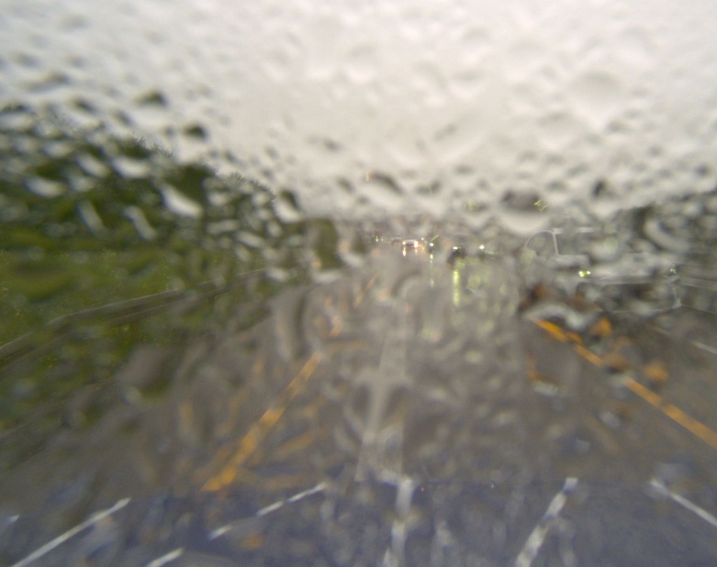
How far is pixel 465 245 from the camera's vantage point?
1020 inches

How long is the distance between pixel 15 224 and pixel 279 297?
3414 centimetres

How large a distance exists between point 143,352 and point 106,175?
46.3 meters

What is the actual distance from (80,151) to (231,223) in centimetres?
1739

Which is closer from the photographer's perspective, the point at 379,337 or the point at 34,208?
the point at 379,337

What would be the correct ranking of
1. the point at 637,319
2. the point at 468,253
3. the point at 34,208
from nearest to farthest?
the point at 637,319 → the point at 468,253 → the point at 34,208

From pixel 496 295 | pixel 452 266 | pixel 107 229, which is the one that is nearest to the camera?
pixel 496 295

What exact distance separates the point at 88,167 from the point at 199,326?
140 ft

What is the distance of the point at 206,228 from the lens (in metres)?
55.8

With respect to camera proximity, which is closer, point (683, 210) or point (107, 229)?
point (107, 229)

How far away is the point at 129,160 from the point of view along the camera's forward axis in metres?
49.2

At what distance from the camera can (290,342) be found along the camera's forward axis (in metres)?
7.89

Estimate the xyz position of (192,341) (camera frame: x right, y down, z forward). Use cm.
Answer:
(-266, 92, 832)

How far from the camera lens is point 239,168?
6375cm

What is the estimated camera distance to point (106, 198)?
45472 mm

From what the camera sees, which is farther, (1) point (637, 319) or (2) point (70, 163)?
(2) point (70, 163)

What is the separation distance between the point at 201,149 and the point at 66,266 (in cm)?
4161

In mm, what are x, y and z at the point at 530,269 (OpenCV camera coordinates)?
(3578, -285, 9446)

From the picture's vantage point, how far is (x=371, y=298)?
41.4ft

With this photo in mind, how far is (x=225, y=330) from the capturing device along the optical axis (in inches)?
373

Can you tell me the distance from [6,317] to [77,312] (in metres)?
1.42

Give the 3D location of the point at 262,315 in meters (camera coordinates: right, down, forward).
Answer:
(-2.12, 0.71, 11.39)

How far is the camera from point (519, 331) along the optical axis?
7.82m
